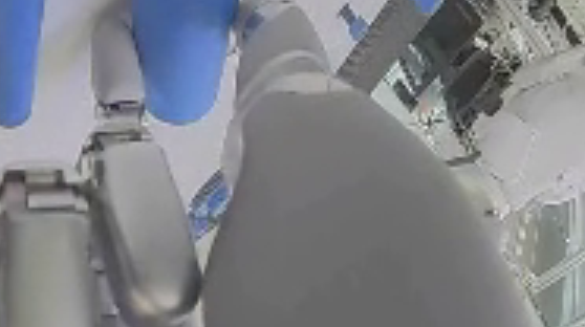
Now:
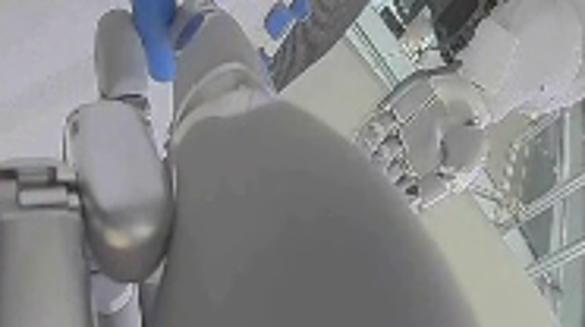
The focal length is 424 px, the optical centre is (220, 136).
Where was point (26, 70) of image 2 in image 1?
[65, 148]
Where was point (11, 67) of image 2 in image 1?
[51, 145]
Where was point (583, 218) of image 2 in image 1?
out of view
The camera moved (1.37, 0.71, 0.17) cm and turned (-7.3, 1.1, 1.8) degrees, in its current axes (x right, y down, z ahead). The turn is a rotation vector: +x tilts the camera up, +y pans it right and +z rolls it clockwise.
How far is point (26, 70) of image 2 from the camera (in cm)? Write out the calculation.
Match in image 1: (65, 148)
Lens distortion: too large to triangulate
Depth ≈ 17.1 cm
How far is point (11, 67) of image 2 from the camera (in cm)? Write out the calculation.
Match in image 1: (51, 145)
Lens distortion: too large to triangulate
Depth ≈ 16.2 cm
